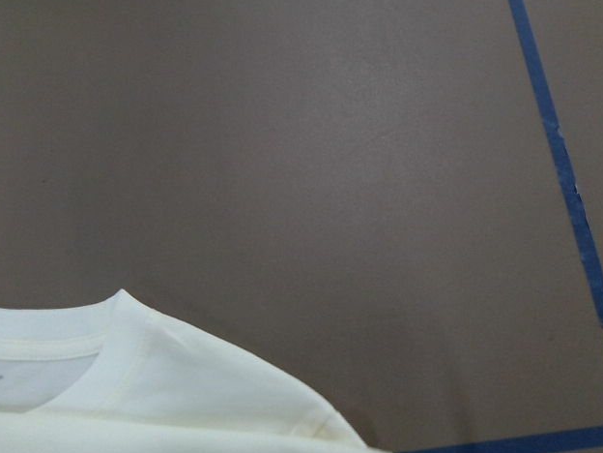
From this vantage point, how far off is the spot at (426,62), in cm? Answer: 29.8 cm or so.
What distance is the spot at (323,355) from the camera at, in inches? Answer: 10.0 in from the camera.
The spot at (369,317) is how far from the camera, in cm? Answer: It's about 25.8 cm away.
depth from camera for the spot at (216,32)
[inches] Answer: Somewhere near 12.2 in.
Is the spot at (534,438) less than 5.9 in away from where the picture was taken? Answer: No.
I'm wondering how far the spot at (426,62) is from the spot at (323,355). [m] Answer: Looks like 0.201 m.
